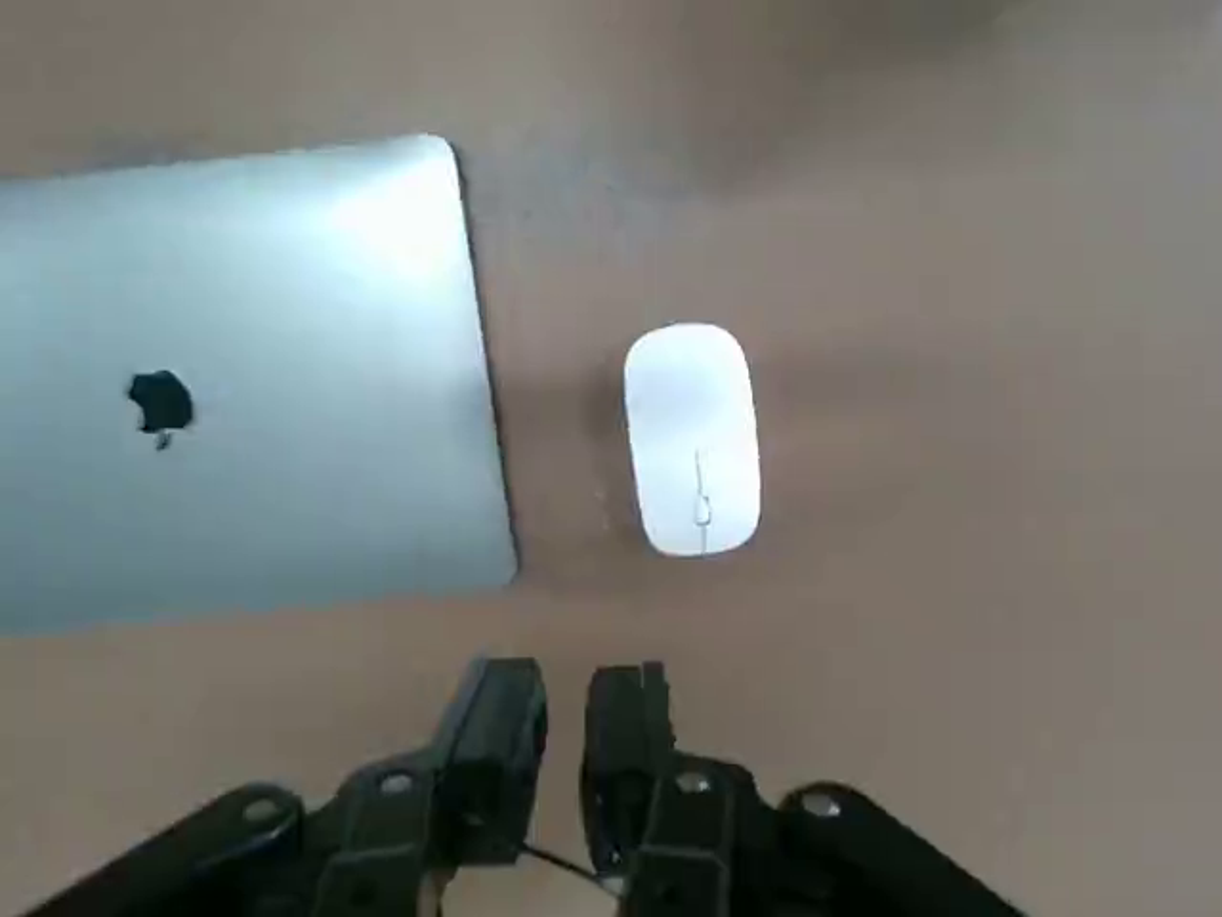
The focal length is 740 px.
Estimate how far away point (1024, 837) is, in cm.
41.9
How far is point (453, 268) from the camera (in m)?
0.331
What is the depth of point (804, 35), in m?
0.319
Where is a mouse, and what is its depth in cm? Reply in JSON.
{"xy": [692, 440], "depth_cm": 34.8}
